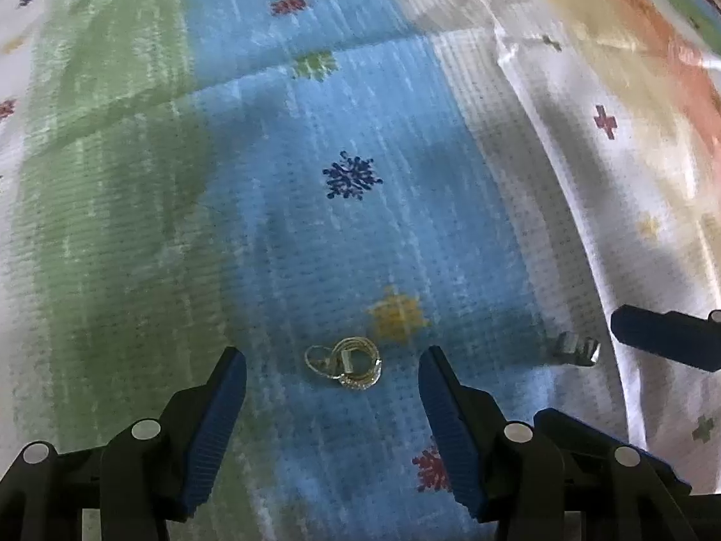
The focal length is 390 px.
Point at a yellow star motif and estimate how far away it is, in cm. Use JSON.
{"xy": [397, 316], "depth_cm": 14.2}
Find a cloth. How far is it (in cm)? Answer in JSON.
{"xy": [287, 102], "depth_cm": 16.4}
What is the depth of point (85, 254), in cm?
14.4
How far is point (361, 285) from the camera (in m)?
0.14
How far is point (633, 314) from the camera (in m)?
0.12
